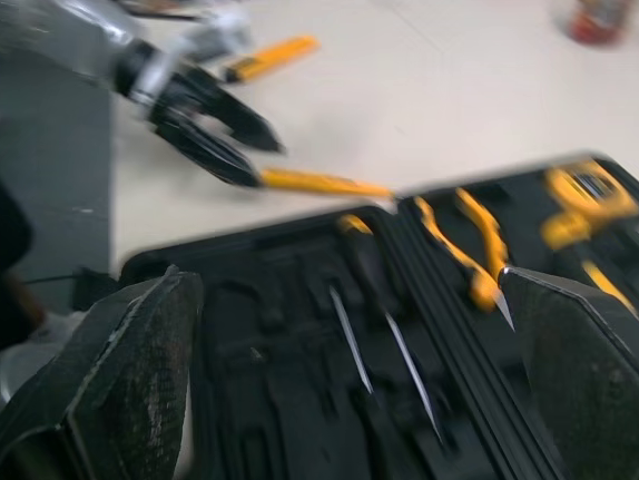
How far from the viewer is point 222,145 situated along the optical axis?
1.134ft

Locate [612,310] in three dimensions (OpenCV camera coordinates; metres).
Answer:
(0.047, 0.011, 0.069)

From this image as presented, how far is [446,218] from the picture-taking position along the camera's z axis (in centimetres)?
32.1

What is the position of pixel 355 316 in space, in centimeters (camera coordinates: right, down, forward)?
(2.2, 4.8, 27.3)

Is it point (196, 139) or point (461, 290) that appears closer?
point (461, 290)

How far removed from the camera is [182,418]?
0.272ft

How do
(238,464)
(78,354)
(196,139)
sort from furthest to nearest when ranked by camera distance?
1. (196,139)
2. (238,464)
3. (78,354)

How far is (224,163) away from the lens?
1.127 feet

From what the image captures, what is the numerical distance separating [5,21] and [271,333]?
0.283m

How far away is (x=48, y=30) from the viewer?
1.049 ft

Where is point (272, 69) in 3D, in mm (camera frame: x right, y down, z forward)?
(-57, -205, 533)

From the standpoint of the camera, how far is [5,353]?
0.409 meters

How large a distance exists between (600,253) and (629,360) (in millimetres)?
272

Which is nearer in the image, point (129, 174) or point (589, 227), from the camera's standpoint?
point (589, 227)

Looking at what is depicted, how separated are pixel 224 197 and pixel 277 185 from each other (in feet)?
0.153

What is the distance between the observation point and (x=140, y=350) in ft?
0.215

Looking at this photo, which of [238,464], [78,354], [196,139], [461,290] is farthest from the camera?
[196,139]

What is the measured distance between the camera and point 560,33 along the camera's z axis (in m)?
0.565

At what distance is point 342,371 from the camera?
0.245 m

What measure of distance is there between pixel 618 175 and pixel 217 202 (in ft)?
1.047

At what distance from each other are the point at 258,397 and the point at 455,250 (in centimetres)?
15.5

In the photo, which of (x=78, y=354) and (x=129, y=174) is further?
(x=129, y=174)

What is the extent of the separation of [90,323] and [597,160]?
0.387 meters
